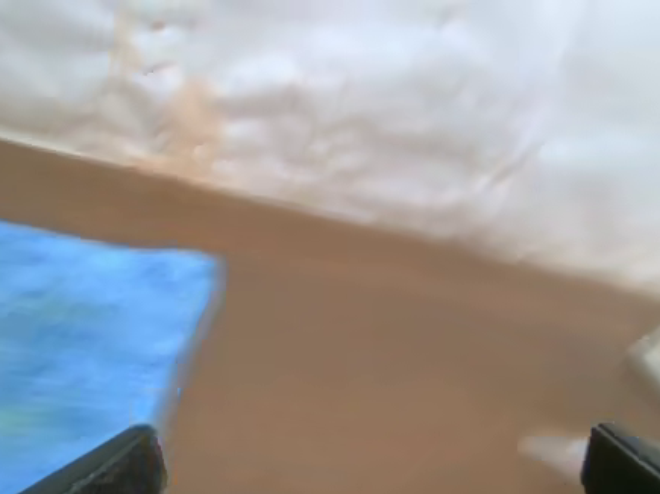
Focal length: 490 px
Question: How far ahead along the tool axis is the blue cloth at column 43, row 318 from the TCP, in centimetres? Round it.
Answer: 20 centimetres

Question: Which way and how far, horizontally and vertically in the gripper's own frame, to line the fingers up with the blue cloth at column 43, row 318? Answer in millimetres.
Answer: left: 228 millimetres / down: 100 millimetres

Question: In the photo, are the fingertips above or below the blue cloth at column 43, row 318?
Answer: below

